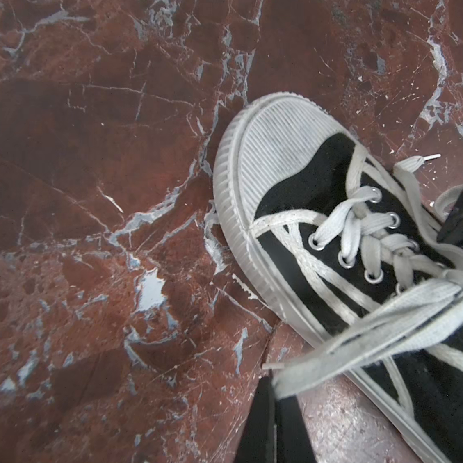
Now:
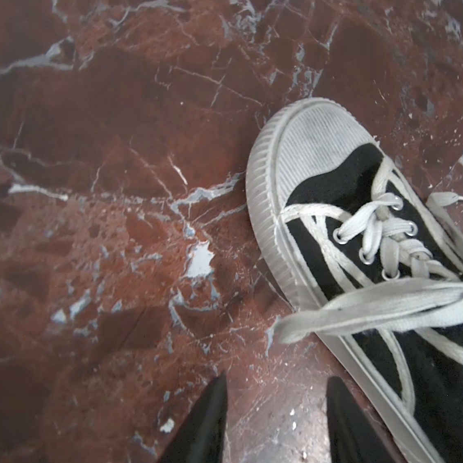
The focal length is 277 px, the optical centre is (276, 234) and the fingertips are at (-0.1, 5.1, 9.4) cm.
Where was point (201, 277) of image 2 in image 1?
[155, 308]
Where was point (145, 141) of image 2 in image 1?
[69, 176]
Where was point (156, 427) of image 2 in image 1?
out of view
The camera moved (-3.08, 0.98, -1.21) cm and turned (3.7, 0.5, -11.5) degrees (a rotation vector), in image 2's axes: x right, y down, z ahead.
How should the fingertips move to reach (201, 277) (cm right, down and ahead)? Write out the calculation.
Same point in image 1: (155, 308)
Lens distortion: small
Without the rotation = (155, 308) rotated by (-3.7, -0.5, 11.5) degrees = (136, 301)
Disparity in x = 136 - 201 = -65 px
Pixels from centre = 136 - 276 = -140 px
Depth = (focal length * move right - pixels from centre * move ahead) / disparity = (277 * (-3.08) - (-140) * (-1.21)) / (-65) = (-853.16 - 169.4) / (-65) = -1022.56 / (-65) = 15.7 cm
Right of the camera = (x - centre x) * depth / focal length = (201 - 276) * 15.7 / 277 = -4.3 cm
Down from the camera = (y - centre y) * depth / focal length = (277 - 234) * 15.7 / 277 = 2.4 cm
From the fingertips = (right, down, depth) - fingertips = (-4.3, 2.4, 15.7) - (-0.1, 5.1, 9.4) = (-4.2, -2.7, 6.3) cm
Between the fingers? no
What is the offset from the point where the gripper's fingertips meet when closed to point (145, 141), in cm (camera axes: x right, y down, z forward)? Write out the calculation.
Same point in image 1: (69, 176)
Lens distortion: small
Without the rotation = (69, 176) rotated by (-3.7, -0.5, 11.5) degrees = (82, 154)
Disparity in x = 82 - 145 = -63 px
Pixels from centre = 82 - 276 = -194 px
Depth = (focal length * move right - pixels from centre * move ahead) / disparity = (277 * (-3.08) - (-194) * (-1.21)) / (-63) = (-853.16 - 234.74) / (-63) = -1087.9 / (-63) = 17.3 cm
Right of the camera: about -8.2 cm
Down from the camera: about -5.5 cm
From the fingertips = (right, down, depth) - fingertips = (-8.2, -5.5, 17.3) - (-0.1, 5.1, 9.4) = (-8.1, -10.6, 7.9) cm
Between the fingers? no
